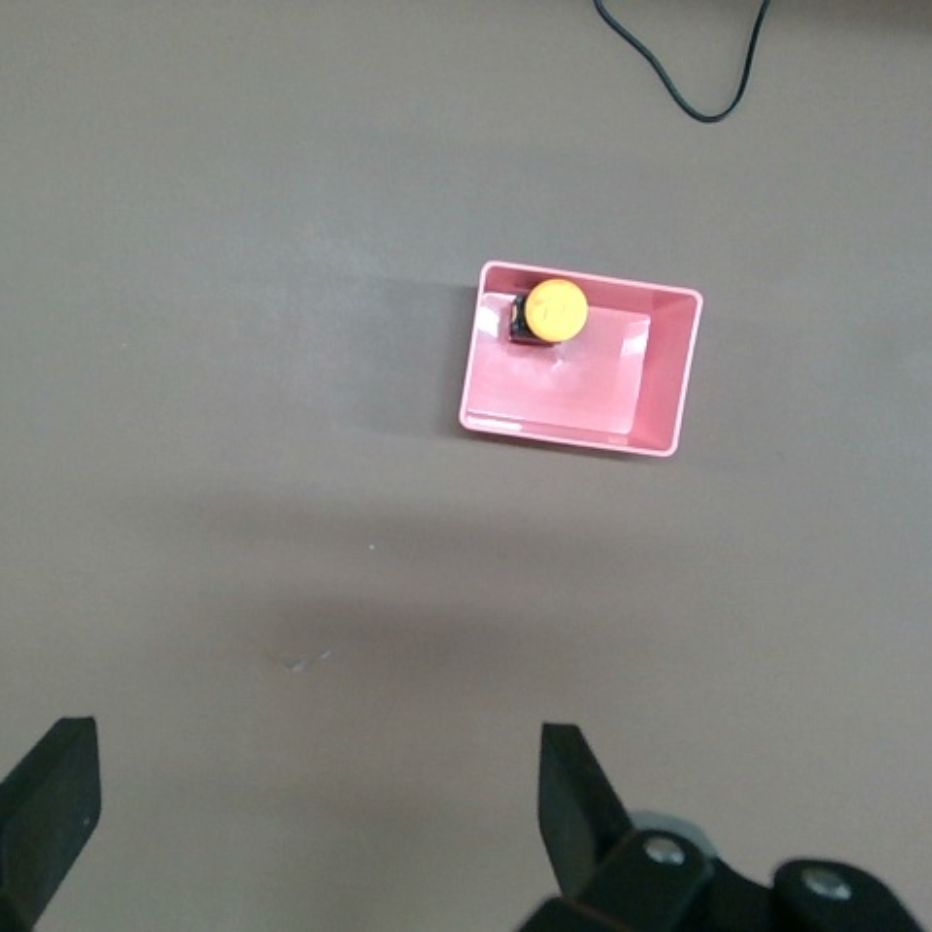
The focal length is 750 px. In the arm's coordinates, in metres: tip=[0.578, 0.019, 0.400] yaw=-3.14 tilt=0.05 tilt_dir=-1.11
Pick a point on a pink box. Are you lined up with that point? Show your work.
Pink box: pixel (606, 389)
Spot straight below the gripper: (367, 509)
Error right in the picture ≈ 0.178 m
Error up in the picture ≈ 0.089 m
Picture right, in the arm's axes = (cos(yaw), sin(yaw)) = (cos(-3.14), sin(-3.14)) = (-1.000, -0.002)
Picture up, in the arm's axes = (-sin(yaw), cos(yaw)) = (0.002, -1.000)
Move = error right × picture right + error up × picture up = 0.178 × (-1.000, -0.002) + 0.089 × (0.002, -1.000) = (-0.178, -0.089) m
Goal = tip + move = (0.578, 0.019) + (-0.178, -0.089) = (0.400, -0.070) m
Length of the move = √((-0.178)² + (-0.089)²) = 0.199 m
Lined up (within 0.02 m)? 0.199 ≥ 0.02, so no
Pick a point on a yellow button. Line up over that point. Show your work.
Yellow button: pixel (554, 301)
Spot straight below the gripper: (367, 509)
Error right in the picture ≈ 0.121 m
Error up in the picture ≈ 0.142 m
Picture right, in the arm's axes = (cos(yaw), sin(yaw)) = (cos(-3.14), sin(-3.14)) = (-1.000, -0.002)
Picture up, in the arm's axes = (-sin(yaw), cos(yaw)) = (0.002, -1.000)
Move = error right × picture right + error up × picture up = 0.121 × (-1.000, -0.002) + 0.142 × (0.002, -1.000) = (-0.121, -0.142) m
Goal = tip + move = (0.578, 0.019) + (-0.121, -0.142) = (0.457, -0.123) m
Length of the move = √((-0.121)² + (-0.142)²) = 0.187 m
Already lined up (within 0.02 m)? 0.187 ≥ 0.02, so no
